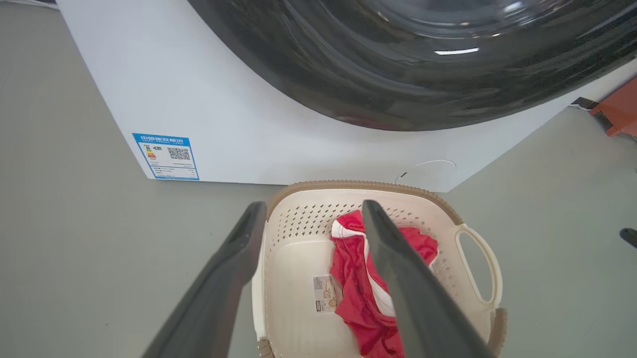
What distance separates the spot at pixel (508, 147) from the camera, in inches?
15.1 in.
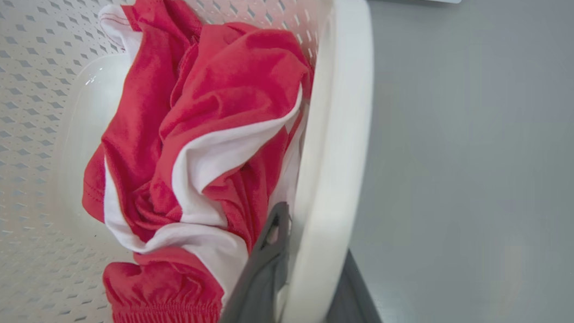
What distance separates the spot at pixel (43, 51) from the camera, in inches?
8.6 in.
